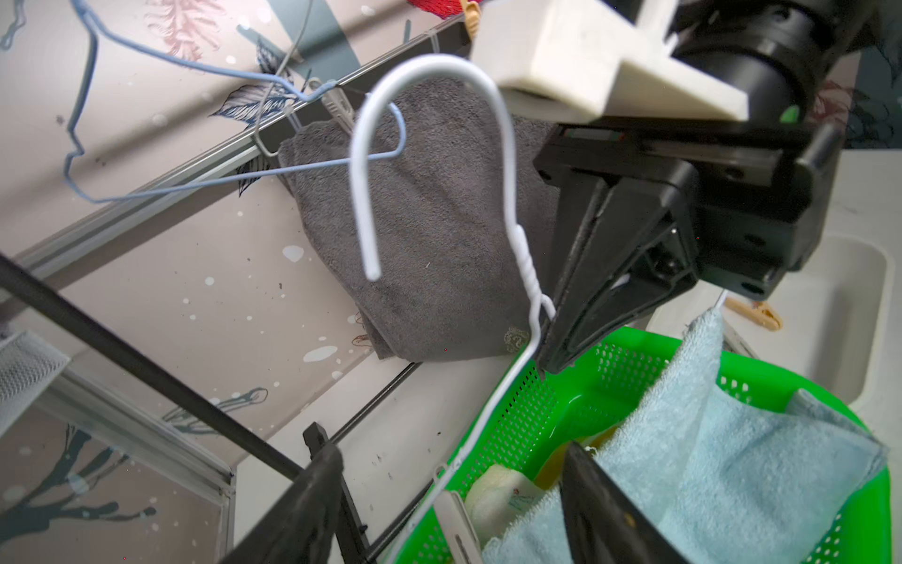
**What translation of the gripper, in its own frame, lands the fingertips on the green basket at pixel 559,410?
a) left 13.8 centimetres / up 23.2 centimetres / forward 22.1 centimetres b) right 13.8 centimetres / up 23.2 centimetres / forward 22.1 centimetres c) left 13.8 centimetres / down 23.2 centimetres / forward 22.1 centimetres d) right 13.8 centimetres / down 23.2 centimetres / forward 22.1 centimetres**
d

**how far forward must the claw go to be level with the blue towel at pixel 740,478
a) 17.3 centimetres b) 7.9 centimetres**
b

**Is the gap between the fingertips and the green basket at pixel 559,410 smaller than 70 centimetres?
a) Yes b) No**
a

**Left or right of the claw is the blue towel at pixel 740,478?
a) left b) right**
b

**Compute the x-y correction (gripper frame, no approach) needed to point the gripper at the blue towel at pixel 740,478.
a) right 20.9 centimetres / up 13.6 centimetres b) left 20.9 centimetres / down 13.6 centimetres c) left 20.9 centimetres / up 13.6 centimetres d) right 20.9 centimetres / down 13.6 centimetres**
d

